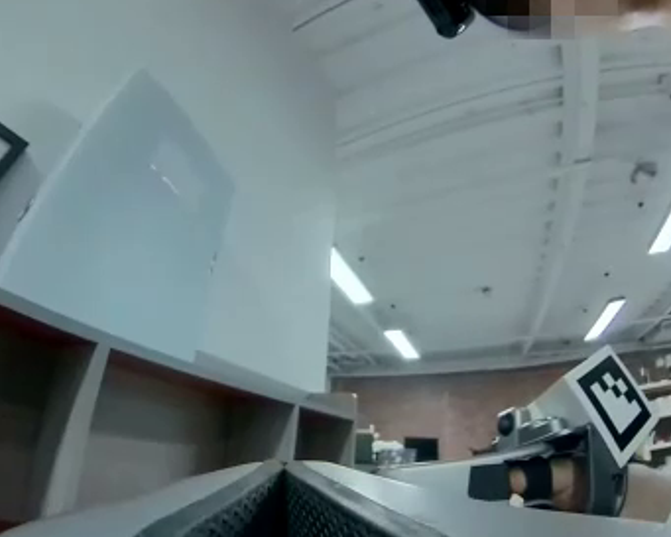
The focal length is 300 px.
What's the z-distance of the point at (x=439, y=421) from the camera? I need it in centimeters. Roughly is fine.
It's 426 cm away.
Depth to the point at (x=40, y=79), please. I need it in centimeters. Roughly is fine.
I'd estimate 26 cm.
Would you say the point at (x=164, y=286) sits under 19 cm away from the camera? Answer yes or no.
no
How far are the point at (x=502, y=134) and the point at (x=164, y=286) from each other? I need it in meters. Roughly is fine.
I get 2.07 m.
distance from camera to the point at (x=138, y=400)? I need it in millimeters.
I'd estimate 311 mm.
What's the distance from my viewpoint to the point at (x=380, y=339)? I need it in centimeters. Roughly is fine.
I'd estimate 442 cm.
